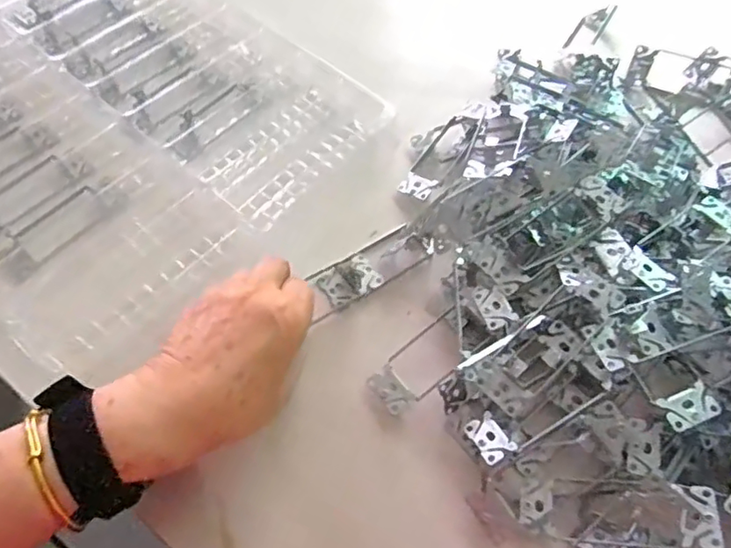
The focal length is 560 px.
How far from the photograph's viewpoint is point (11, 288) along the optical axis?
42.7 cm

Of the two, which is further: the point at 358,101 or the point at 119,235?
the point at 358,101

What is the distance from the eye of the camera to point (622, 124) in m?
0.491

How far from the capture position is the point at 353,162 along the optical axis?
48.8 centimetres

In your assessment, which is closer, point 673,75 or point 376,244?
point 376,244

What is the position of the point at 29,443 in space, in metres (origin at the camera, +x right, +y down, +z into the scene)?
(-0.162, 0.081, 0.270)

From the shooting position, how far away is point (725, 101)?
1.690 feet

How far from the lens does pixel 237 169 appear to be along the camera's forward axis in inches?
18.61

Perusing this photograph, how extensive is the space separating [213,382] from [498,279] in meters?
0.205

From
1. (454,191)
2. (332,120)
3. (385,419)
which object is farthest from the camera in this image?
(332,120)

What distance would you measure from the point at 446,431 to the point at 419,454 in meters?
0.024

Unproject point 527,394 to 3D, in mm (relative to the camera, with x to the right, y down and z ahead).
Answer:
(102, 76, 355)

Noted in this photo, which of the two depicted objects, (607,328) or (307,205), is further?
(307,205)

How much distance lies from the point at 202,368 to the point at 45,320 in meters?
0.187

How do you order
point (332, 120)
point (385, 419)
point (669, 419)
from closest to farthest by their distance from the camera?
point (669, 419)
point (385, 419)
point (332, 120)

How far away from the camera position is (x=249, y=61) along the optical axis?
0.544m

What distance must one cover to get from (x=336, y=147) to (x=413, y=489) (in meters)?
0.286

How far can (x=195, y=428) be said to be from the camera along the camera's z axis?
0.293 m

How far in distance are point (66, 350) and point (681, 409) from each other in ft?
1.336

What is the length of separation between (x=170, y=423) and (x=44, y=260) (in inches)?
9.15

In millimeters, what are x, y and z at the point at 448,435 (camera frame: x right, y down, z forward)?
(55, 108, 376)

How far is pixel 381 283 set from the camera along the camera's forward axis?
422mm

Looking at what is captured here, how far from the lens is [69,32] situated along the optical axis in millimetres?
552
